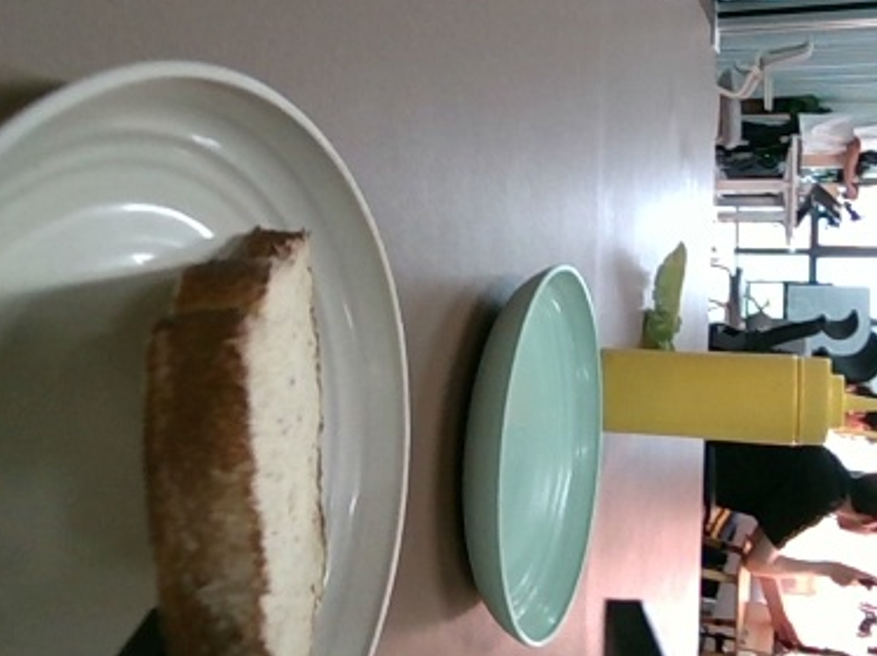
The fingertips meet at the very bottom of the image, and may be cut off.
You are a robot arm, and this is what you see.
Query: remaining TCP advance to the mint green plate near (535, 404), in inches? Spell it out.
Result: Fourteen inches
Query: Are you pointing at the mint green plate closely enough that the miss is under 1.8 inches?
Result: No
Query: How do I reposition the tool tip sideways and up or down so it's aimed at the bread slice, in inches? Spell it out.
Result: Left one inch, up two inches
